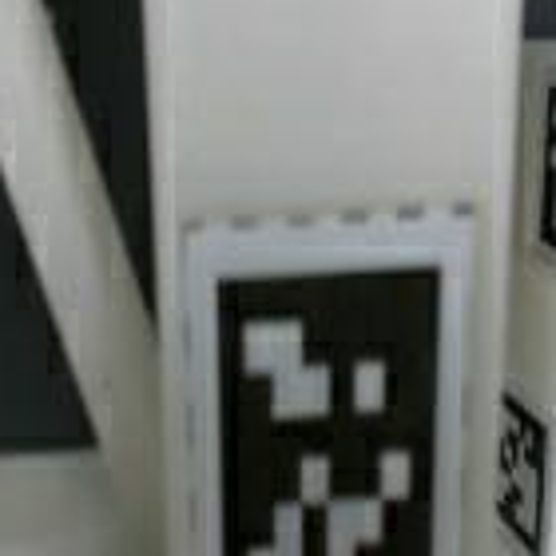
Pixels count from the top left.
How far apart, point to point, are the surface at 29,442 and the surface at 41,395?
8 mm

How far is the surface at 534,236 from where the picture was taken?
152 mm

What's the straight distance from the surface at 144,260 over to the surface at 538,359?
100 mm

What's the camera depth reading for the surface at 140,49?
155 mm

